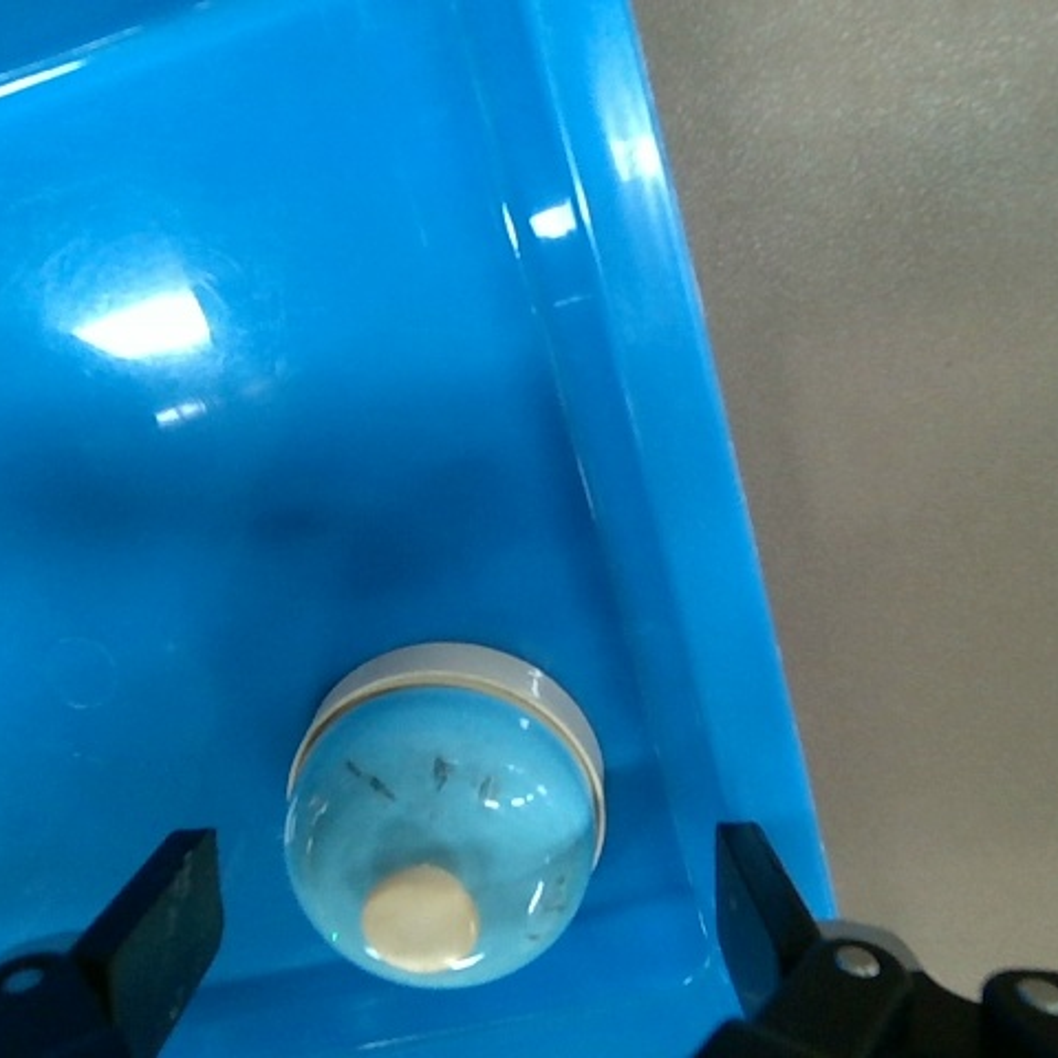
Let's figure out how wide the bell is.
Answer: Just about 59 mm.
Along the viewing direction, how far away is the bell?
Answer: It's about 144 mm away.
